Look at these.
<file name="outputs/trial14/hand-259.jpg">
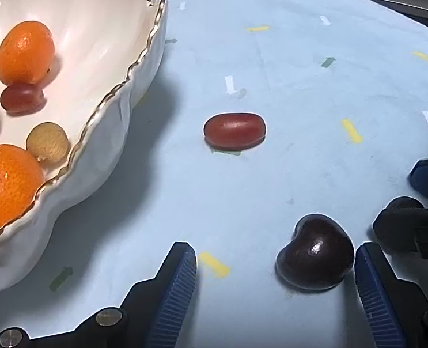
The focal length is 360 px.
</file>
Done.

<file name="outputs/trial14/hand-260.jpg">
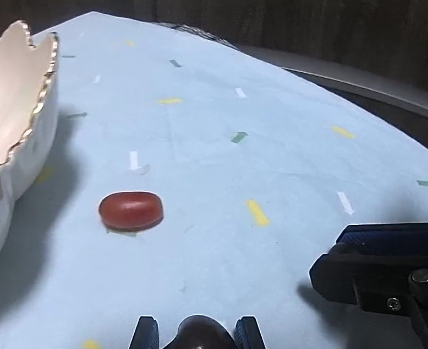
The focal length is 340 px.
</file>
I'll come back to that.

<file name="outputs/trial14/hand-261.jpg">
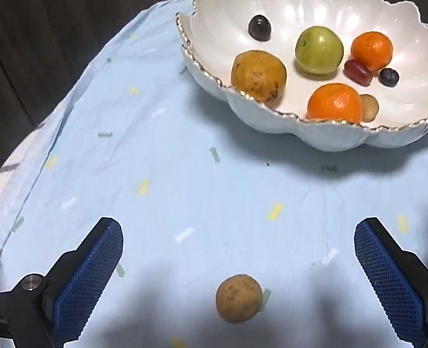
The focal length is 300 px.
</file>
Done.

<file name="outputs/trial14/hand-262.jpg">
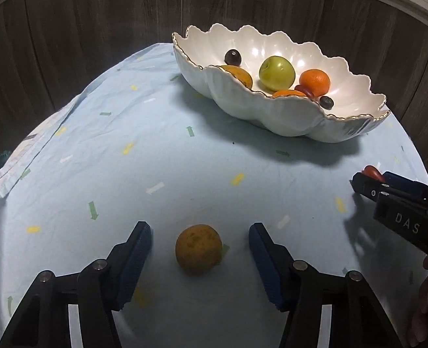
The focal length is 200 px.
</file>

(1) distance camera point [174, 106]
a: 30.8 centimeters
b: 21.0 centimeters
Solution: b
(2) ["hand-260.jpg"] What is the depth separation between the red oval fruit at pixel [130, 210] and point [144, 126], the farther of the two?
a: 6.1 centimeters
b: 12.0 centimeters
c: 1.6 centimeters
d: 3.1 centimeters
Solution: a
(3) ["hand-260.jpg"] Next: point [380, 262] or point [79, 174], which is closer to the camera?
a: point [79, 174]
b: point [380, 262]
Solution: b
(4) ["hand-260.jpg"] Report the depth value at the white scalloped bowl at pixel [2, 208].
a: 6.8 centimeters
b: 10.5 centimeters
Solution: b
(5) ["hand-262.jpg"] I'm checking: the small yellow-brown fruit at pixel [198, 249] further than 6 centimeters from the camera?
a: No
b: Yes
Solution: b
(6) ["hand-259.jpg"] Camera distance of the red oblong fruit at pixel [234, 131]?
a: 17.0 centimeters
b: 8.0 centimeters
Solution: a
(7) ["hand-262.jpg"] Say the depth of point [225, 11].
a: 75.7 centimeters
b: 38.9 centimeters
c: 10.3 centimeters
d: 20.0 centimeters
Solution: b
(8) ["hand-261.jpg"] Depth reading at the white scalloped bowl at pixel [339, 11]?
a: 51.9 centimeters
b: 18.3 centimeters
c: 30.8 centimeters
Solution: c
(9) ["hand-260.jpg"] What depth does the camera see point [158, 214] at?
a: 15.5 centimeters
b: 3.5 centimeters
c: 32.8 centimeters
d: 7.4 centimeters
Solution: a
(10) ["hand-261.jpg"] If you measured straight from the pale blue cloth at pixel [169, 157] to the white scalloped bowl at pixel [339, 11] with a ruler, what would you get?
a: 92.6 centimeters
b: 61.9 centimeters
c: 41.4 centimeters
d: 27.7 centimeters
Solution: d
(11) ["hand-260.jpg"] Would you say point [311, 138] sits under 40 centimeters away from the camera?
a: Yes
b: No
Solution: a
